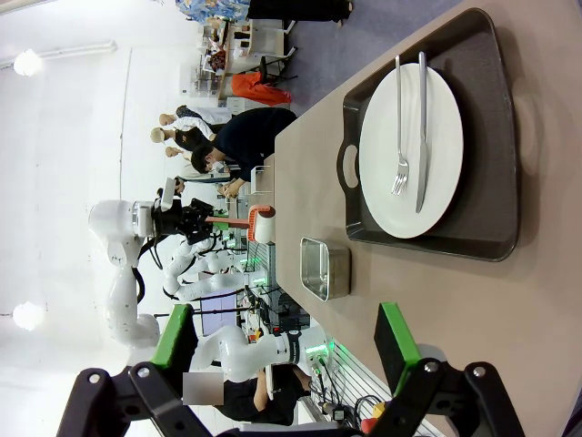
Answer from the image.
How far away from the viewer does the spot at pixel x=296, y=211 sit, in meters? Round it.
1.06

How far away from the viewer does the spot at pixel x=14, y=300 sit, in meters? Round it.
3.43

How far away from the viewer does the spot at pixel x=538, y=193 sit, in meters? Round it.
0.27

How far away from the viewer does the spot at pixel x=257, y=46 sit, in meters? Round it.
3.97

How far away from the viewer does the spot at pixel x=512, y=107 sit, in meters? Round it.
0.28

